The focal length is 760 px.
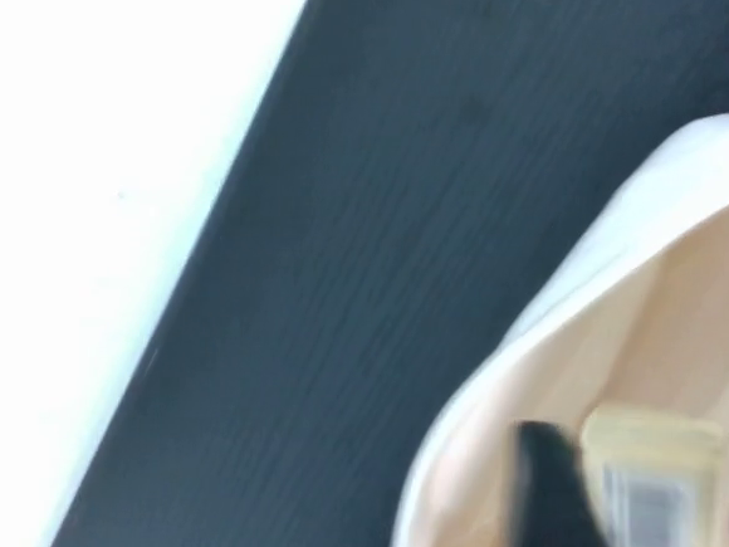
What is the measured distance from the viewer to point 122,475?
38.4 cm

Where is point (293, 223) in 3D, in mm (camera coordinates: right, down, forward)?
(-32, -23, 343)

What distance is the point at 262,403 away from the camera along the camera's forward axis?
347 mm

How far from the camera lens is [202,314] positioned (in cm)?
36.2

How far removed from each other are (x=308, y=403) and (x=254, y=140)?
123 millimetres

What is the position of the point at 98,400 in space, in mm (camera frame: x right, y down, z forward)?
(-136, 65, 387)

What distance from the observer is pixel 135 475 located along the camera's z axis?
0.380 meters

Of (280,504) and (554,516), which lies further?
(280,504)

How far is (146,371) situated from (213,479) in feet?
0.208

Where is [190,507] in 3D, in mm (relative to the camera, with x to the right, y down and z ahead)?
(-84, 113, 366)

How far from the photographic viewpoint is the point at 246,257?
1.155 feet

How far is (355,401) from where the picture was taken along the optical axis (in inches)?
12.87

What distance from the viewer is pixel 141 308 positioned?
0.375 metres

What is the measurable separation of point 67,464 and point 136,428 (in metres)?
0.050

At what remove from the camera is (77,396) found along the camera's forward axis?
1.277 ft

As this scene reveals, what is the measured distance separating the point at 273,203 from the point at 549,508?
258 mm

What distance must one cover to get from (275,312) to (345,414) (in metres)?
0.056

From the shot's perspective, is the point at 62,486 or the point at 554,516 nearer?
the point at 554,516

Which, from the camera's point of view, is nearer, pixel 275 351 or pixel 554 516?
pixel 554 516

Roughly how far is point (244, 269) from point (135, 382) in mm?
87

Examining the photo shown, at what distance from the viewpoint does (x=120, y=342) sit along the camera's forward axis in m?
0.379
